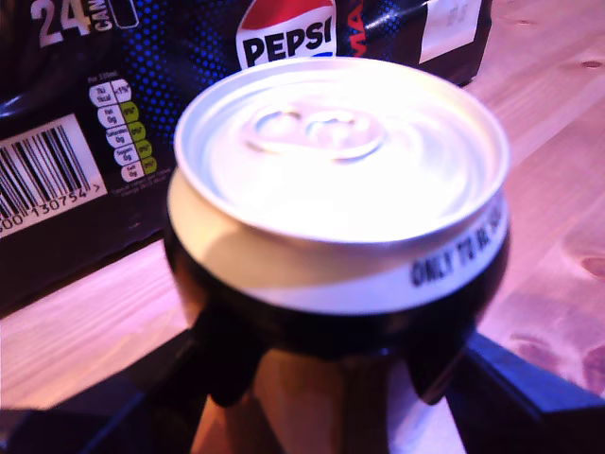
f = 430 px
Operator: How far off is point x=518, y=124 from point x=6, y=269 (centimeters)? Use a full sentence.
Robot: The actual distance between point x=6, y=269 and point x=518, y=124 is close to 30.0 cm.
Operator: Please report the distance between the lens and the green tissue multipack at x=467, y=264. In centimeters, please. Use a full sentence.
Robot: I don't see any green tissue multipack in this image.
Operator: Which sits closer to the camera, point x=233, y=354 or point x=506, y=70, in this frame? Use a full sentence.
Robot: Between point x=233, y=354 and point x=506, y=70, the one that comes first in depth is point x=233, y=354.
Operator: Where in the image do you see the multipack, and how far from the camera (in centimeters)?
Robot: x=94, y=113, 15.6 cm
